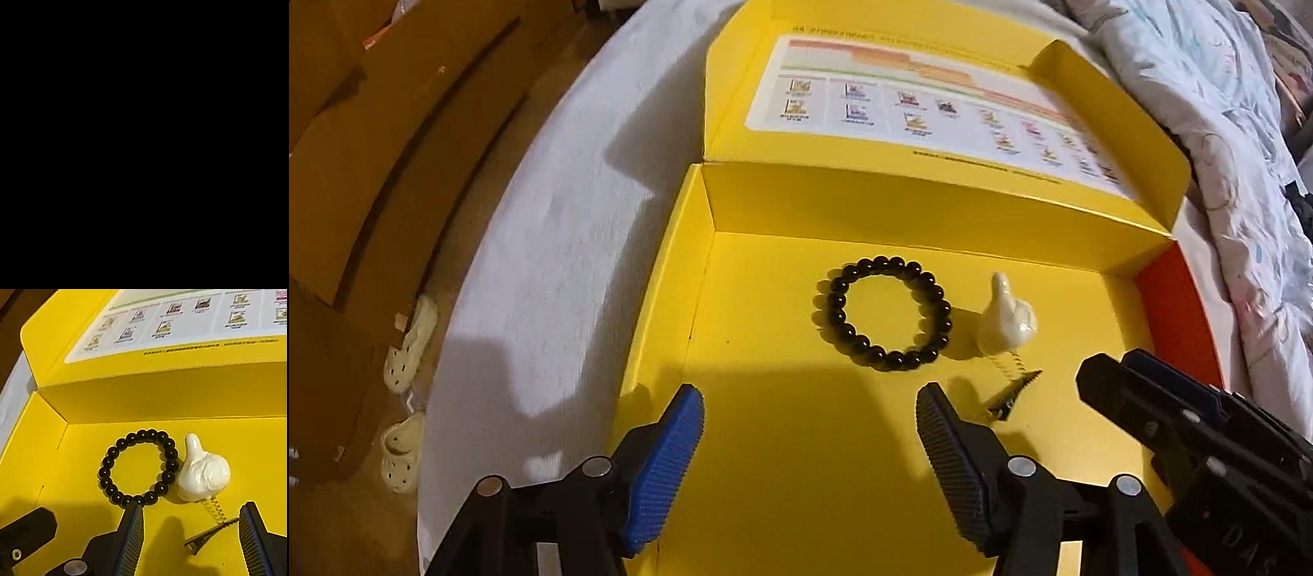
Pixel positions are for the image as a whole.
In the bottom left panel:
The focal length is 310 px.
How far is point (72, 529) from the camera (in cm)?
22.6
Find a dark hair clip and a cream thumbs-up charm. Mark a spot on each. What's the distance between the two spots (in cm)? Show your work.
Dark hair clip: pixel (204, 537), depth ≈ 18.6 cm
Cream thumbs-up charm: pixel (204, 476), depth ≈ 17.6 cm
Difference across the image ≈ 4.0 cm
Depth difference = 18.6 - 17.6 = 1.0 cm
Straight-line distance = √(difference across the image² + depth difference²) = √(4.0² + 1.0²) = 4.1 cm
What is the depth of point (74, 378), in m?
0.243
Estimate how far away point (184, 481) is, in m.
0.183
